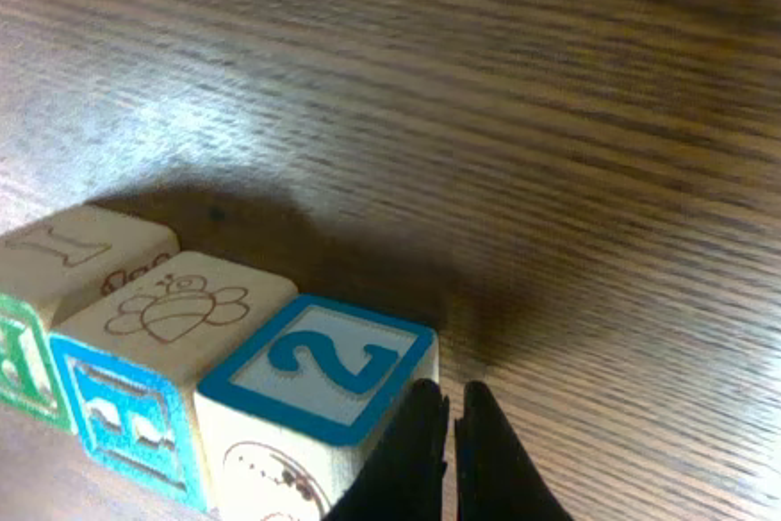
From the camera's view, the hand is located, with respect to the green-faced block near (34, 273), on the right.
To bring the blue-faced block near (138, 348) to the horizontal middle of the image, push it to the right.
